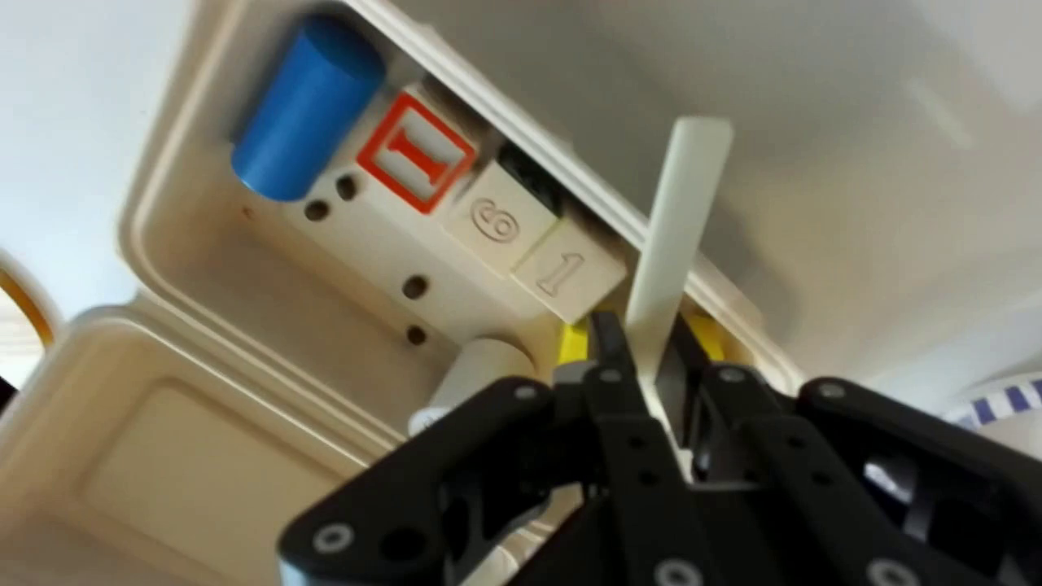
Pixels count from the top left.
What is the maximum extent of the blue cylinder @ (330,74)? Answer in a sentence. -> It measures roughly 6.6 centimeters.
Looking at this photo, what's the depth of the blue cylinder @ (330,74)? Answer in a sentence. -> It's roughly 18.8 centimeters from the lens.
